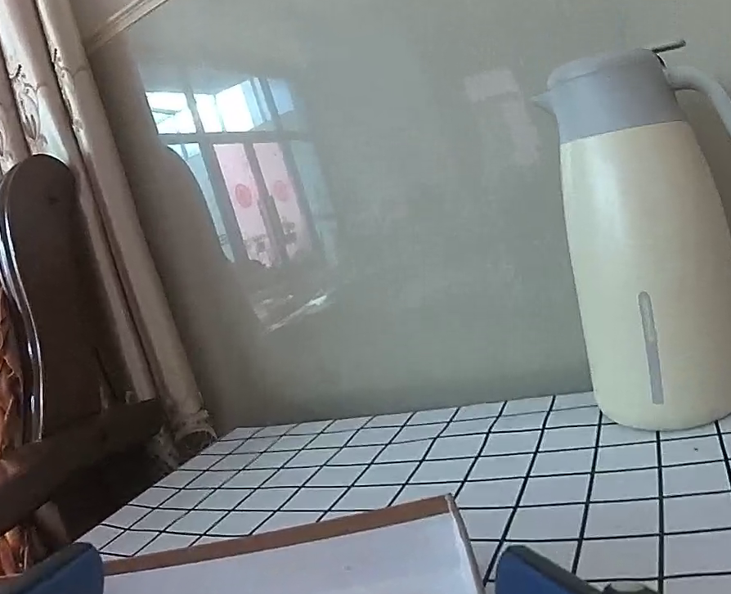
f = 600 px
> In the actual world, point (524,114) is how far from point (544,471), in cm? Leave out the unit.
32.0
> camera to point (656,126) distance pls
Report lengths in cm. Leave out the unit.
38.3
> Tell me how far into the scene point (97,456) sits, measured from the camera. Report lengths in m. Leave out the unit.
0.600
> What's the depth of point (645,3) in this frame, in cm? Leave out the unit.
46.9
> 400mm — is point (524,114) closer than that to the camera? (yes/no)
no
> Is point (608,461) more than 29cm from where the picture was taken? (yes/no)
yes
